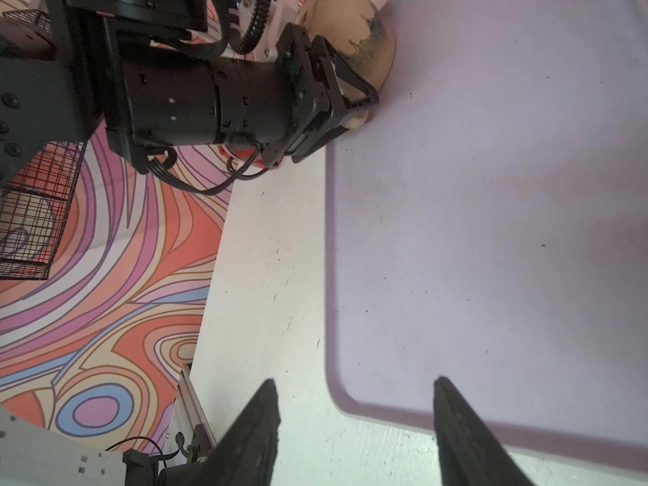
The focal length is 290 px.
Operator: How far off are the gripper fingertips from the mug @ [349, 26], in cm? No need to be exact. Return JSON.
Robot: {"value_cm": 28}
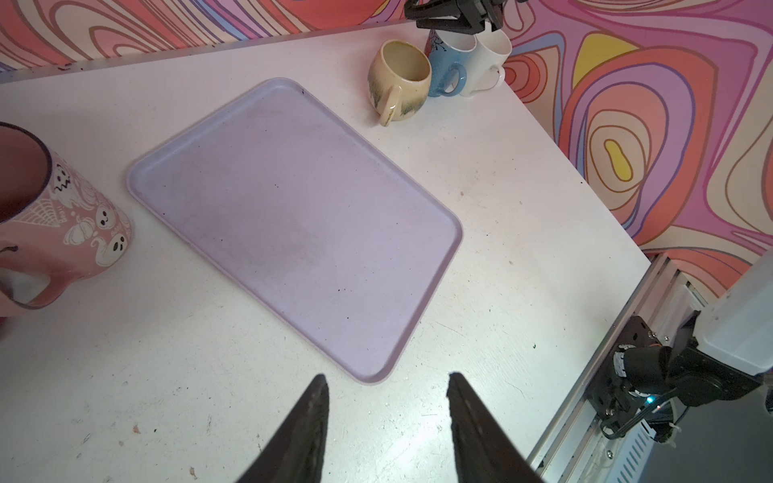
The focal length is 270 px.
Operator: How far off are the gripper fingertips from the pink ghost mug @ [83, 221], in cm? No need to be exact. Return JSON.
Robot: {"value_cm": 30}
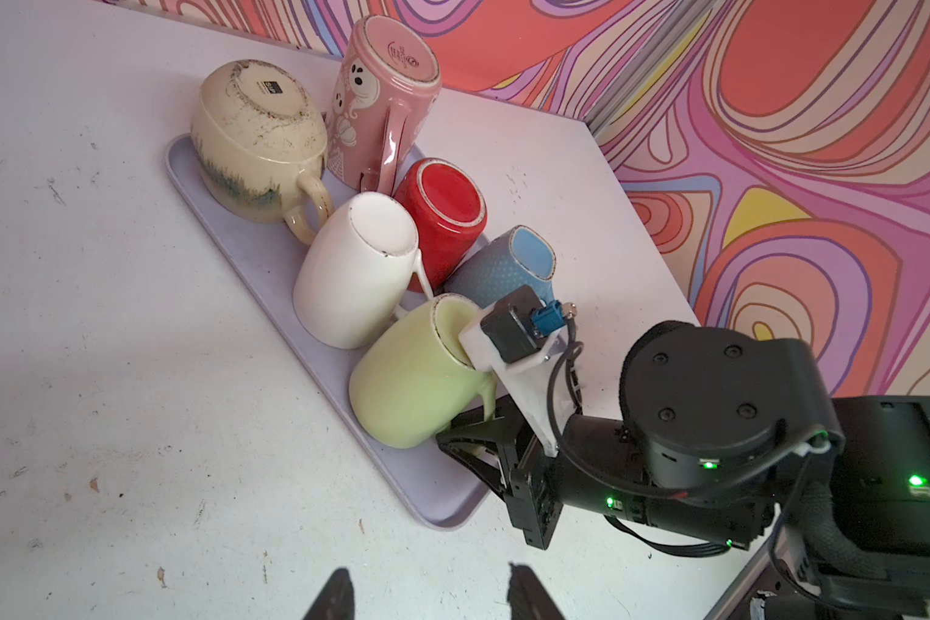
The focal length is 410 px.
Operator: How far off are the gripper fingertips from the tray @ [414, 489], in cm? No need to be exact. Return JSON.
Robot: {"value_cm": 24}
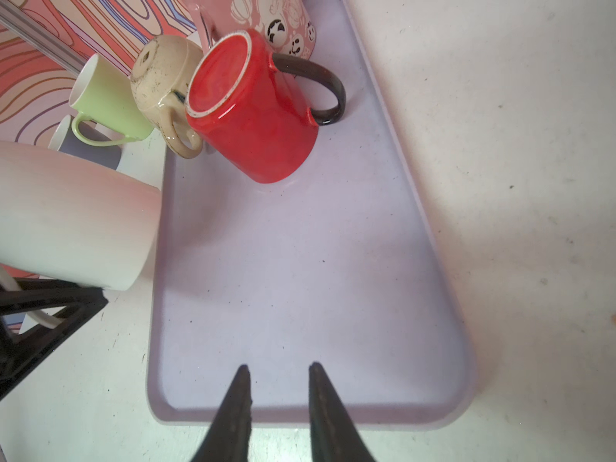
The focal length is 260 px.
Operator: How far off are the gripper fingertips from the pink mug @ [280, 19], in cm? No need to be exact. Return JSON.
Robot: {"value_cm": 26}
